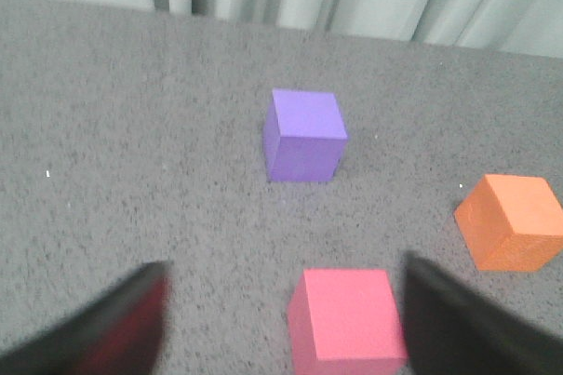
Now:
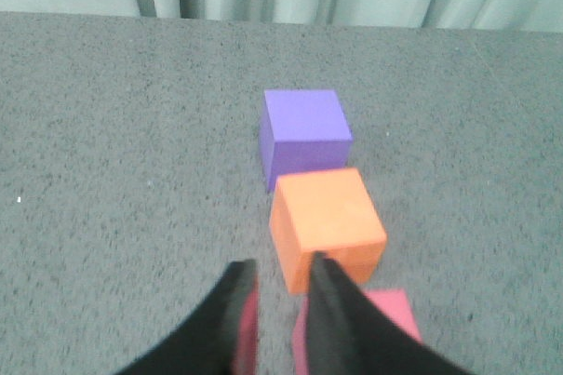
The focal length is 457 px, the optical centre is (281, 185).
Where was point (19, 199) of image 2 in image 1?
[48, 174]
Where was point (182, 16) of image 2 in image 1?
[194, 13]
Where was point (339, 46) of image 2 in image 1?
[336, 53]
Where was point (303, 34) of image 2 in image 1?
[304, 39]
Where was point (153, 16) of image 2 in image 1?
[167, 11]
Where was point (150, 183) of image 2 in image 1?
[165, 167]
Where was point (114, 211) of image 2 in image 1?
[134, 190]
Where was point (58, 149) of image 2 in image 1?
[81, 130]
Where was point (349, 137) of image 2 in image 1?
[345, 136]
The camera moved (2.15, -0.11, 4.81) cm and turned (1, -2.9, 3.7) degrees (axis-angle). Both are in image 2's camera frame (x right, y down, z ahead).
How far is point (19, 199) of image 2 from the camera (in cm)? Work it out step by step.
Same point in image 1: (48, 174)
Lens distortion: small
With the camera's turn undone = (48, 174) rotated by (-1, 2.9, -3.7) degrees = (76, 196)
Parallax in x = 76 − 19 = 57 px
Pixels from centre = 76 − 281 = -205 px
Depth = (focal length × move right − pixels from centre × move ahead) / parallax = (457 × 2.15 − (-205) × 4.81) / 57 = (982.55 − (-986.05)) / 57 = 1968.6 / 57 = 34.5 cm
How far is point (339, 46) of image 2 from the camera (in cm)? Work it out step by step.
Same point in image 1: (336, 53)
Lens distortion: small
With the camera's turn undone = (336, 53) rotated by (-1, 2.9, -3.7) degrees = (351, 57)
Parallax in x = 351 − 339 = 12 px
Pixels from centre = 351 − 281 = 70 px
Depth = (focal length × move right − pixels from centre × move ahead) / parallax = (457 × 2.15 − 70 × 4.81) / 12 = (982.55 − 336.7) / 12 = 645.85 / 12 = 53.8 cm
